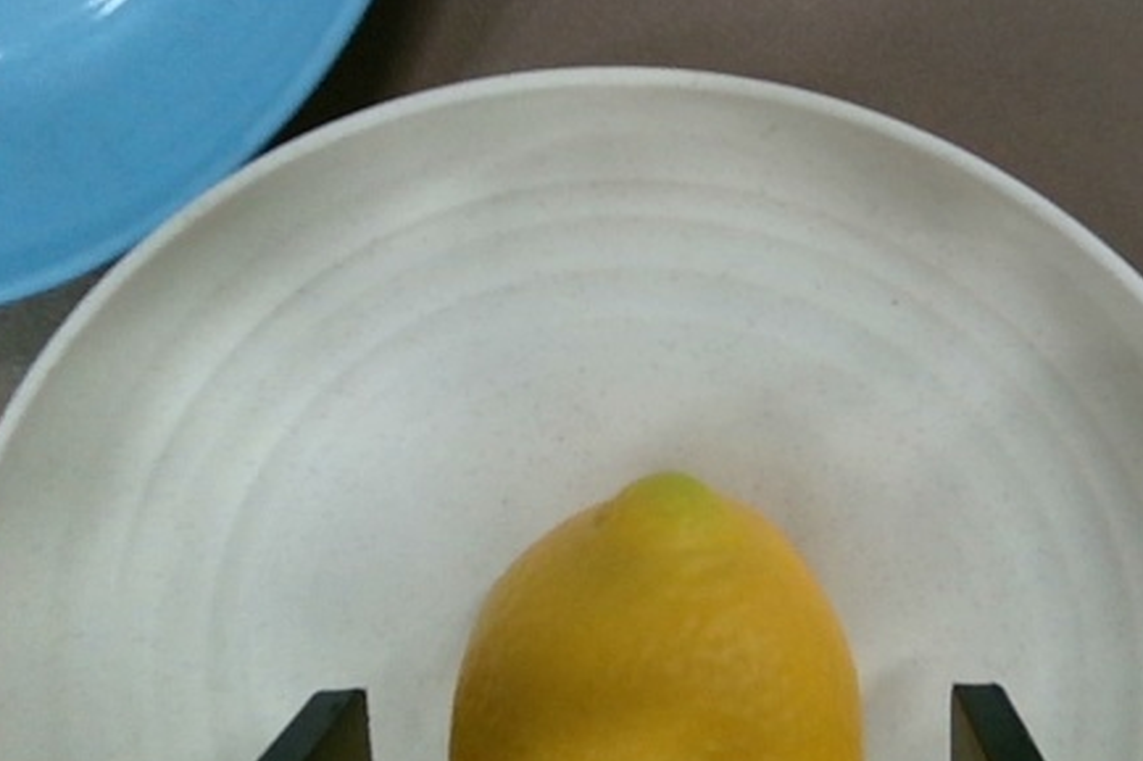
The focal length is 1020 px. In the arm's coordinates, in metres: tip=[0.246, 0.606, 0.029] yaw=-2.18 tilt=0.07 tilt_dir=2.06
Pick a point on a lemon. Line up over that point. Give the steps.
Lemon: pixel (662, 741)
Spot straight below the gripper: (661, 706)
Error right in the picture ≈ 0.003 m
Error up in the picture ≈ 0.014 m (measured in the arm's xy plane; from this camera angle, the point appears below the landing spot)
Picture right, in the arm's axes = (cos(yaw), sin(yaw)) = (cos(-2.18), sin(-2.18)) = (-0.572, -0.820)
Picture up, in the arm's axes = (-sin(yaw), cos(yaw)) = (0.820, -0.572)
Move = error right * picture right + error up * picture up = 0.003 * (-0.572, -0.820) + 0.014 * (0.820, -0.572) = (0.010, -0.010) m
Target = tip + move = (0.246, 0.606) + (0.010, -0.010) = (0.256, 0.596) m
Length of the move = sqrt(0.010^2 + (-0.010)^2) = 0.014 m
Already lined up (within 0.02 m)? 0.014 < 0.02, so yes
